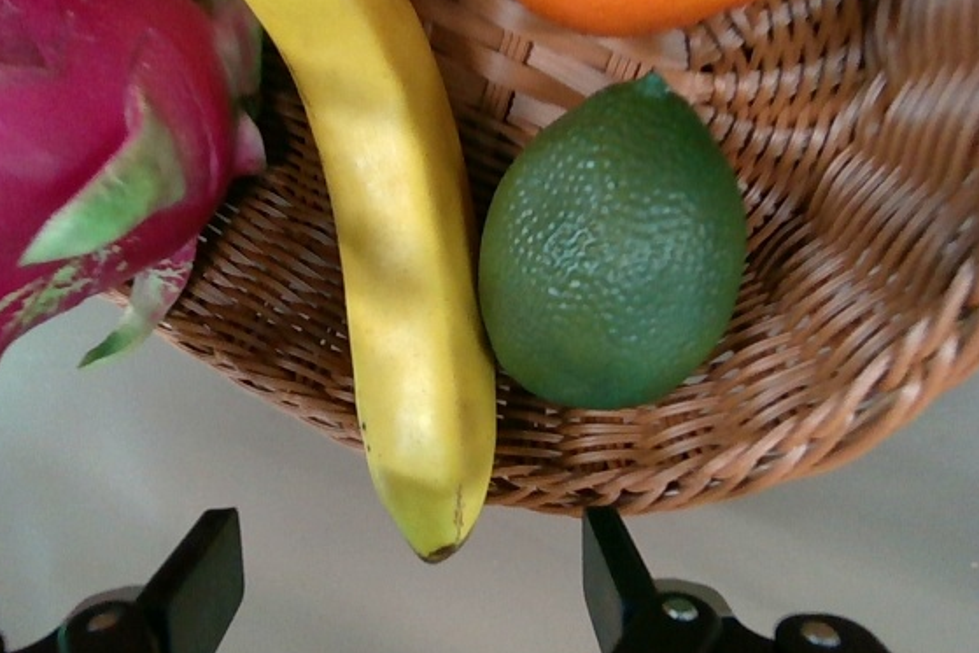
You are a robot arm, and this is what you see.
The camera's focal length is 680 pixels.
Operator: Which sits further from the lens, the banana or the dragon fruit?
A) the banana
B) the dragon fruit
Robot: A
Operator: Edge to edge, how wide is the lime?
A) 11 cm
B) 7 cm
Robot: B
